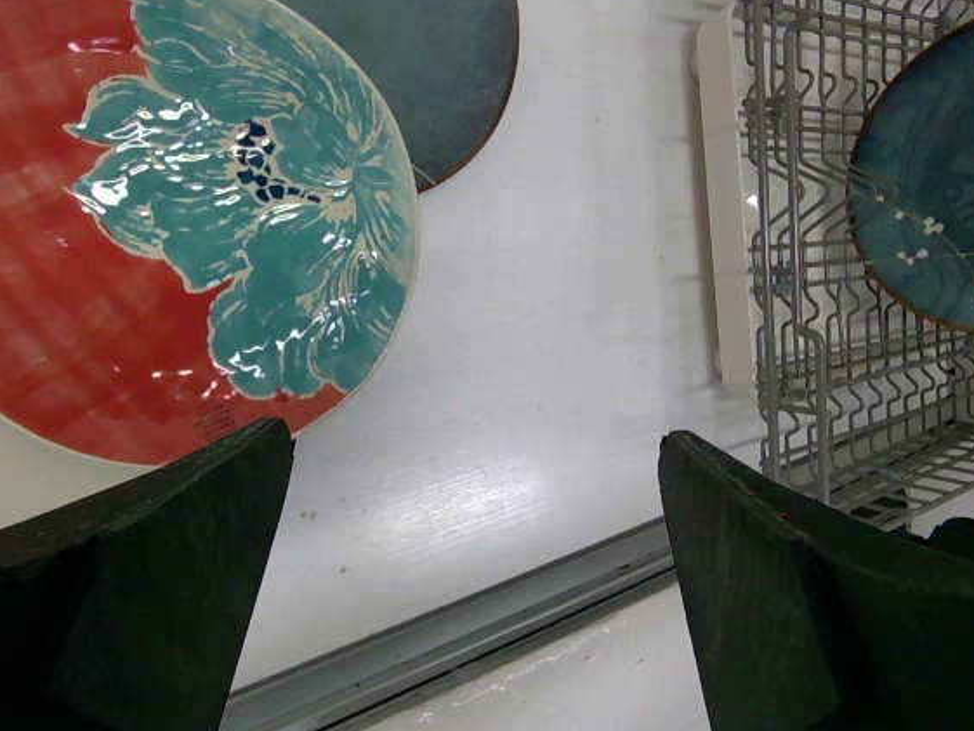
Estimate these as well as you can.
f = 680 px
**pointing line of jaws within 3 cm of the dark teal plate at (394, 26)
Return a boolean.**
False

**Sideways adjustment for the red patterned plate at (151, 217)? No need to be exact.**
15 cm left

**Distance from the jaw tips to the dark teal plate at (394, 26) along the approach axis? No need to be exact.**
~30 cm

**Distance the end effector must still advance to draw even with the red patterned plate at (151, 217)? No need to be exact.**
~16 cm

